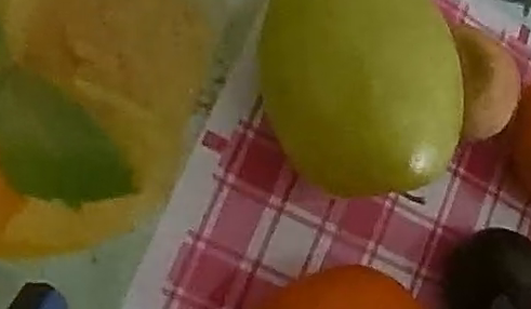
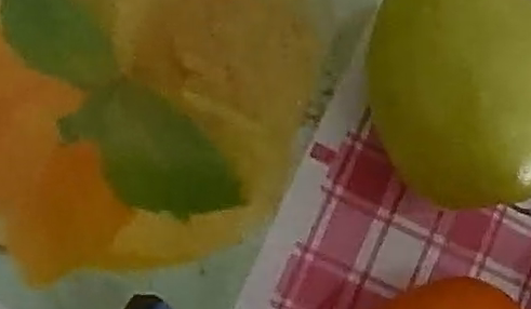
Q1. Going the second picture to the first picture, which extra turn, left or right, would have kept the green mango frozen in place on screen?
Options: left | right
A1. left

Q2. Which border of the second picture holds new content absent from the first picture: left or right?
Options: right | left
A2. left

